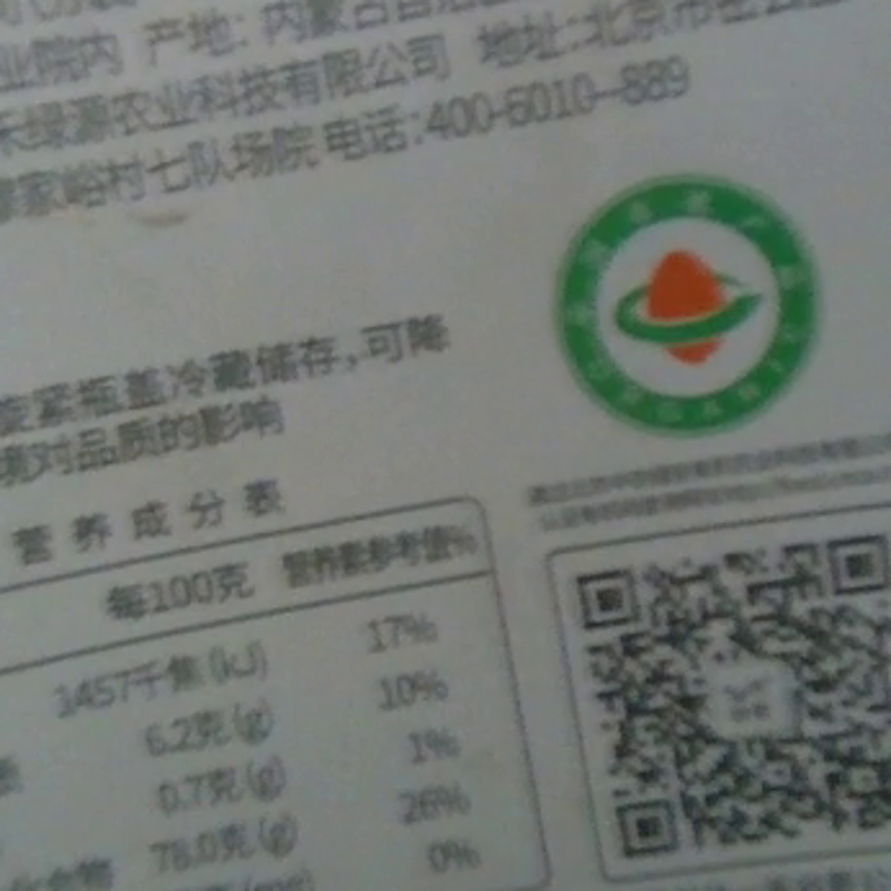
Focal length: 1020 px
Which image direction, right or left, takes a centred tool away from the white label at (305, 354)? right
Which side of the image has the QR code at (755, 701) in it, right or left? right
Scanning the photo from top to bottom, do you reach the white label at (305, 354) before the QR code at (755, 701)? yes
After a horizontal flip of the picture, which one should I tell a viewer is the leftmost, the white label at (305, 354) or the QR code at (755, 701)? the QR code
